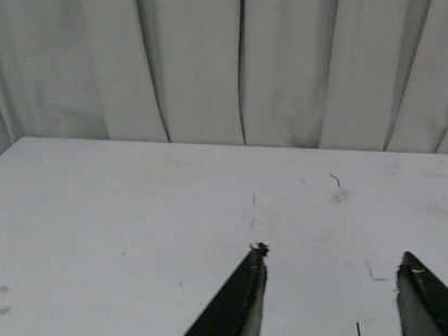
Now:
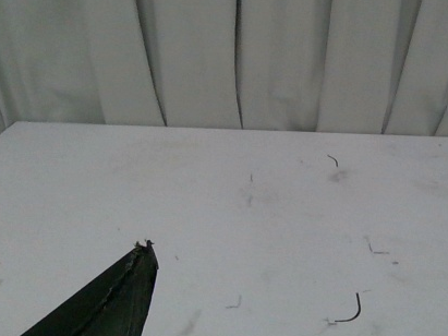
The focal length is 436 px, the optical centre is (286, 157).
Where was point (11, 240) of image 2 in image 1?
[18, 264]
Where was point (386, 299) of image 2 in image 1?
[386, 329]
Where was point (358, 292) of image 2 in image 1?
[358, 322]
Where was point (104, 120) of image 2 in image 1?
[108, 136]
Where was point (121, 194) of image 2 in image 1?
[126, 216]
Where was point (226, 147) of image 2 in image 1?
[229, 165]
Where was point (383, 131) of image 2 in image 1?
[384, 148]
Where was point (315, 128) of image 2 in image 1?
[317, 144]
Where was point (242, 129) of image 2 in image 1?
[245, 145]
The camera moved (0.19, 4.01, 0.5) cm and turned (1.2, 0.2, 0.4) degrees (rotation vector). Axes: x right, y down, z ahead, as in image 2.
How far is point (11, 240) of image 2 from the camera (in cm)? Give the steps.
Same point in image 1: (18, 264)
Lens distortion: small
Corrected for the turn = (18, 264) rotated by (-1.2, -0.2, -0.4) degrees = (15, 276)
Disparity in y = 276 − 240 = 36 px
Pixels from centre = 276 − 157 = 119 px
Depth = (focal length × move down − pixels from centre × move ahead) / disparity = (436 × 4.01 − 119 × 0.5) / 36 = (1748.36 − 59.5) / 36 = 1688.86 / 36 = 46.9 cm
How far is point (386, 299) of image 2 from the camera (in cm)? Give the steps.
Same point in image 1: (386, 329)
Lens distortion: small
Corrected for the turn = (386, 329) rotated by (-1.2, -0.2, -0.4) degrees = (386, 339)
Disparity in y = 339 − 299 = 40 px
Pixels from centre = 339 − 157 = 182 px
Depth = (focal length × move down − pixels from centre × move ahead) / disparity = (436 × 4.01 − 182 × 0.5) / 40 = (1748.36 − 91) / 40 = 1657.36 / 40 = 41.4 cm
